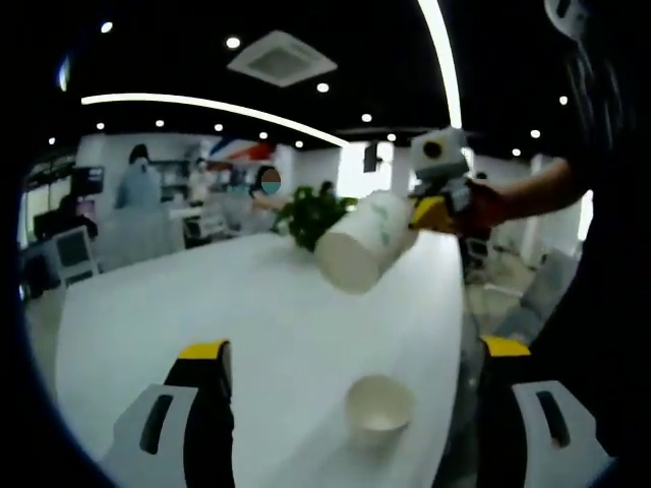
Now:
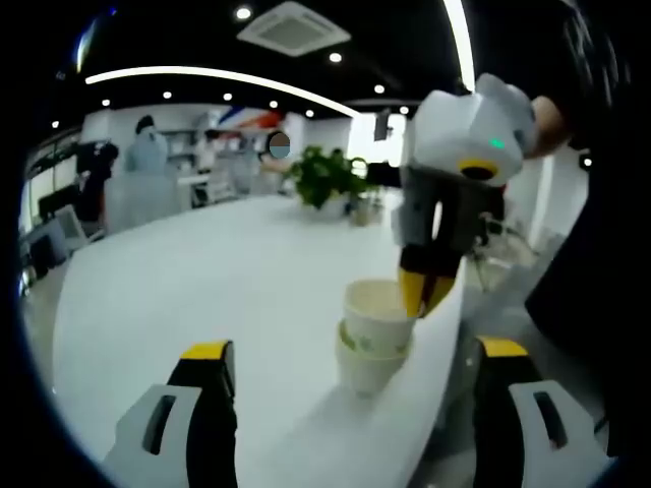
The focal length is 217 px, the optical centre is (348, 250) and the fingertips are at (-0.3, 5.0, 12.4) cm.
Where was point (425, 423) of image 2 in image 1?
[433, 445]
